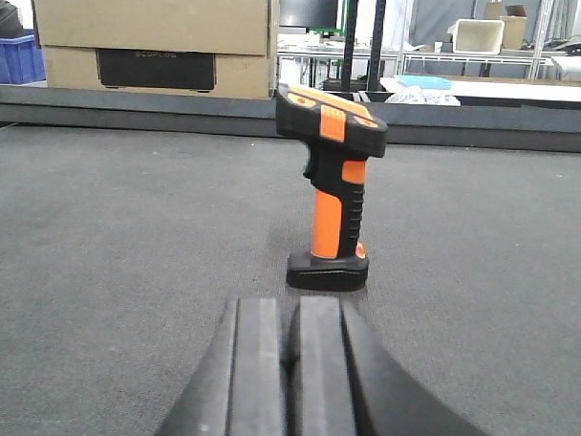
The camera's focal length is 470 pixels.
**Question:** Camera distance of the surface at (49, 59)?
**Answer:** 39.3 inches

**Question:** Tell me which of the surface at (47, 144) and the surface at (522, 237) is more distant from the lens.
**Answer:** the surface at (47, 144)

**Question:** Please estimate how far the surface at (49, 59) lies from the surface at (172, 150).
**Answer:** 14.8 inches

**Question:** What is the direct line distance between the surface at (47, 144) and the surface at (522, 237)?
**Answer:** 32.4 inches

